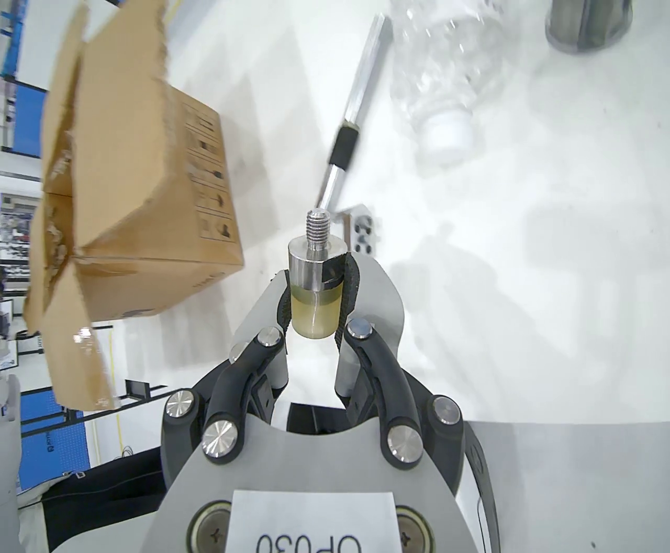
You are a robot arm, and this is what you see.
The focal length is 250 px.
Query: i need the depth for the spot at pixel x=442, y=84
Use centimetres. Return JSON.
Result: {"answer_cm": 14.1}
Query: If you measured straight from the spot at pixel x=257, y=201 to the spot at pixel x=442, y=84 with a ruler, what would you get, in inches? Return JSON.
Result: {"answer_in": 8.7}
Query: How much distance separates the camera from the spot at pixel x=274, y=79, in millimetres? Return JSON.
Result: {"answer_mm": 280}
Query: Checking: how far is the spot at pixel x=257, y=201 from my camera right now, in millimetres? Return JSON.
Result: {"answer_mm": 301}
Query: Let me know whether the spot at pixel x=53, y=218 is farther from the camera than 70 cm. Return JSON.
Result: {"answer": false}
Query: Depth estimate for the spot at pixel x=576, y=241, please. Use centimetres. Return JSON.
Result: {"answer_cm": 13.1}
